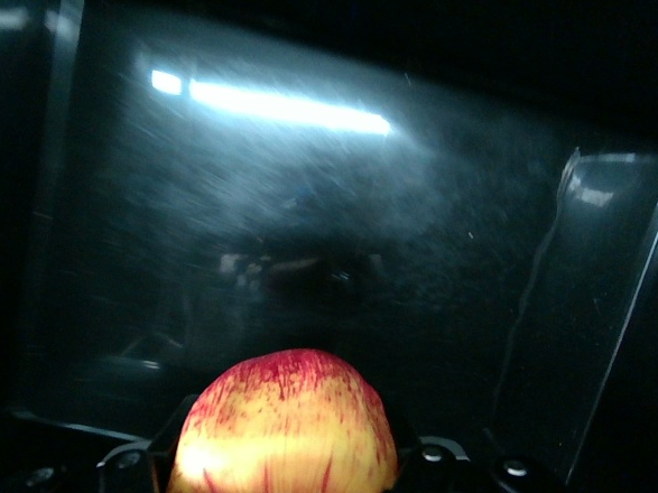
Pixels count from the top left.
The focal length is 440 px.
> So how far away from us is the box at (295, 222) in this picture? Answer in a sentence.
Measured from the camera, the box at (295, 222) is 21.2 centimeters away.
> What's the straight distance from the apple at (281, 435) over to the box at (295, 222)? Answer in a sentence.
The direct distance between the apple at (281, 435) and the box at (295, 222) works out to 12.0 centimeters.
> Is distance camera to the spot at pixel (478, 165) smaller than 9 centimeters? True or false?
False
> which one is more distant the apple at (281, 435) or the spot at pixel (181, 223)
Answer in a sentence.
In terms of distance to the camera, between the apple at (281, 435) and the spot at pixel (181, 223) the larger belongs to the spot at pixel (181, 223).
